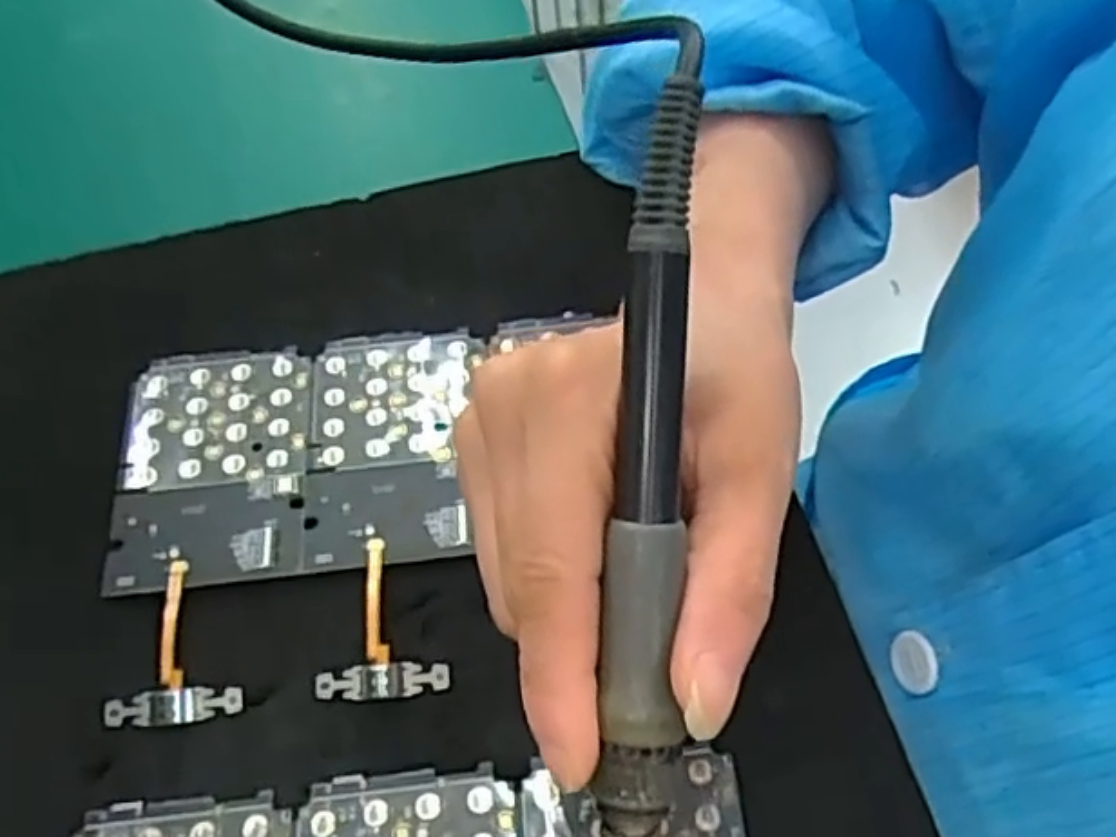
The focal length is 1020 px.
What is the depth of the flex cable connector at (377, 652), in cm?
28.3
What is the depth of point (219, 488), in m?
0.30
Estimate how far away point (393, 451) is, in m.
0.31
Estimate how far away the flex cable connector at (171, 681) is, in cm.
28.0
